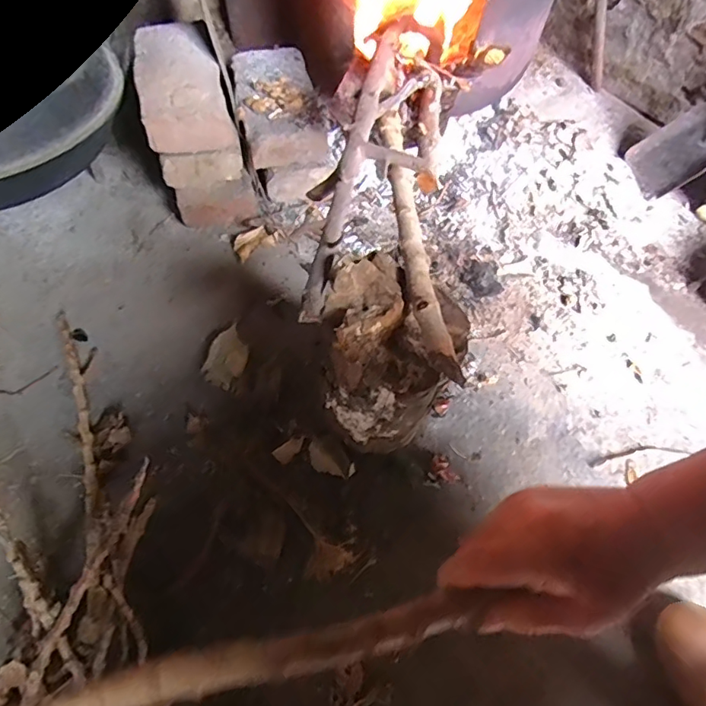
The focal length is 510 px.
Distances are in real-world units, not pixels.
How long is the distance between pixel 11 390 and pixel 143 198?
0.347 meters

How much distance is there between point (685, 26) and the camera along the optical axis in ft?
2.670

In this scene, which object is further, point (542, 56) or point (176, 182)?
point (542, 56)

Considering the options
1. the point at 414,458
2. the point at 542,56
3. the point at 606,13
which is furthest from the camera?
the point at 542,56

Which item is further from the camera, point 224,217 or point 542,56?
point 542,56

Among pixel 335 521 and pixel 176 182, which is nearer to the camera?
pixel 335 521

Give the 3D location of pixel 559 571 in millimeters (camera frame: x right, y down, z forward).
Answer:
(116, 123, 285)

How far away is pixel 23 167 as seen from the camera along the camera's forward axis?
0.562 m

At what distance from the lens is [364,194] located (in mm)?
816

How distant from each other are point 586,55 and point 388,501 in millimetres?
923

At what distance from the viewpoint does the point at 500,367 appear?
2.228 ft

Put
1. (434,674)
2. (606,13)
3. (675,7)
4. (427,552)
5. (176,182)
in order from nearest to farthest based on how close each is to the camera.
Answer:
1. (434,674)
2. (427,552)
3. (176,182)
4. (675,7)
5. (606,13)

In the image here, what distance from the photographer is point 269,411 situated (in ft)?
2.014

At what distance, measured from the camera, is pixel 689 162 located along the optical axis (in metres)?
0.805

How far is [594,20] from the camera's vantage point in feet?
3.049

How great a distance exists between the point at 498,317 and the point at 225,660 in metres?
0.566

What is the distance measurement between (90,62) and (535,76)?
2.664ft

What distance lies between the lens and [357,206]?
80.6 cm

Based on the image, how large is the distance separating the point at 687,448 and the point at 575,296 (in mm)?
247

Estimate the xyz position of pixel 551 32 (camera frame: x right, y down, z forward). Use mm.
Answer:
(391, -630, 998)

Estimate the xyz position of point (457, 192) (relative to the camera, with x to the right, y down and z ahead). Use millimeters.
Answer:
(171, -262, 832)

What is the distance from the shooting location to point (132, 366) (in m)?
0.654

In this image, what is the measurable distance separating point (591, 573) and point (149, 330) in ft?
1.926
